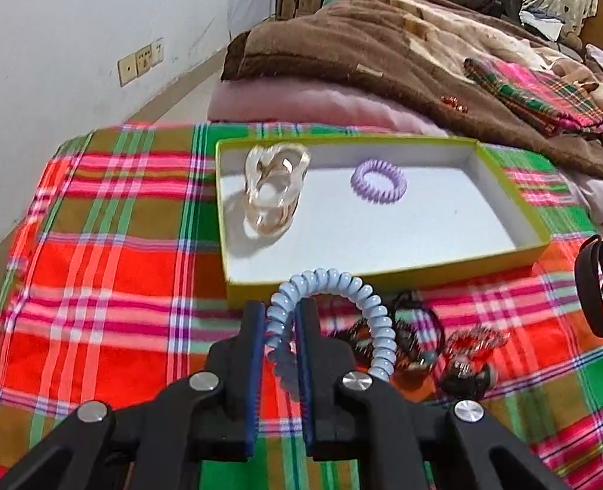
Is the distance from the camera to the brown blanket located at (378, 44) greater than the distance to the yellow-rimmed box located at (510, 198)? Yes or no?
Yes
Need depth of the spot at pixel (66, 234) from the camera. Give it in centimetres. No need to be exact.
Close to 25 centimetres.
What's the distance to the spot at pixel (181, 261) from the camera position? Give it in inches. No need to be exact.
Roughly 10 inches from the viewpoint.
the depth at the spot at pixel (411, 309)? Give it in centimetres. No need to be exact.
I'd estimate 25 centimetres.
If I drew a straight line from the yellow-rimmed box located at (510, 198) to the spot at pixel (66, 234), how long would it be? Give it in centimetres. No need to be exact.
Around 41 centimetres.
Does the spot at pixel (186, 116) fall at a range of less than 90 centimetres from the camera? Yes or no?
No
